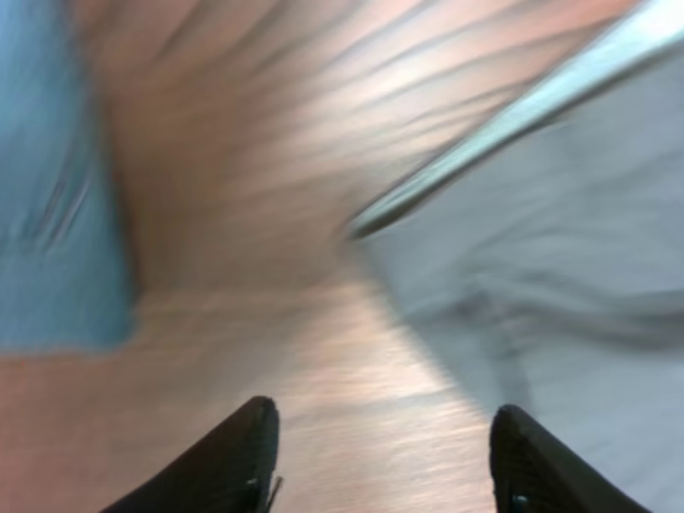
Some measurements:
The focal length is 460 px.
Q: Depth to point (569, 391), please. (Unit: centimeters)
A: The depth is 24 cm.
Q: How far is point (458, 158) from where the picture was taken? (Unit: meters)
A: Roughly 0.19 m from the viewpoint.
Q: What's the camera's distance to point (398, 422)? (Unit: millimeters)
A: I'd estimate 240 mm.
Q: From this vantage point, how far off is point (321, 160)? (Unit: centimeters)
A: Approximately 19 cm.
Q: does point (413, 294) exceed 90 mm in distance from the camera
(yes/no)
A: Yes
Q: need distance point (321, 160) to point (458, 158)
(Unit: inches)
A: The distance is about 2 in.
